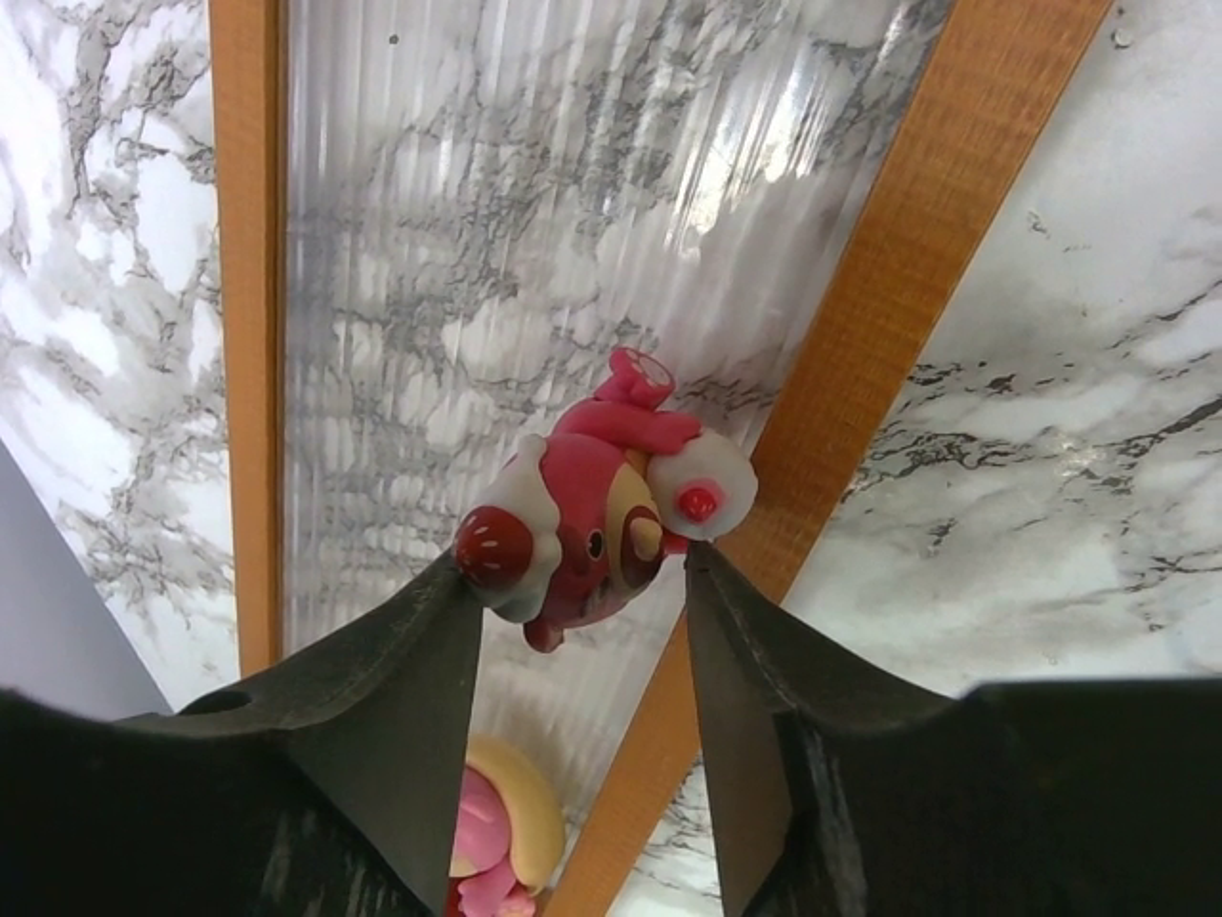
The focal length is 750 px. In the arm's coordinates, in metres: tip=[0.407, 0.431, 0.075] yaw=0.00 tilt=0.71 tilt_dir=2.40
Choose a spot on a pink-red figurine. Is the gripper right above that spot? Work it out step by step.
Pink-red figurine: pixel (579, 520)
Going straight down, the gripper lands at: (585, 561)
Offset right in the picture ≈ 0.009 m
Offset up in the picture ≈ 0.018 m
Picture right, in the arm's axes = (cos(yaw), sin(yaw)) = (cos(0.00), sin(0.00)) = (1.000, 0.000)
Picture up, in the arm's axes = (-sin(yaw), cos(yaw)) = (0.000, 1.000)
Move = offset right * picture right + offset up * picture up = 0.009 * (1.000, 0.000) + 0.018 * (0.000, 1.000) = (0.009, 0.018) m
New position = tip + move = (0.407, 0.431) + (0.009, 0.018) = (0.416, 0.449) m
Distance to move = sqrt(0.009^2 + 0.018^2) = 0.02012 m
Lined up (within 0.02 m)? 0.02012 >= 0.02, so no
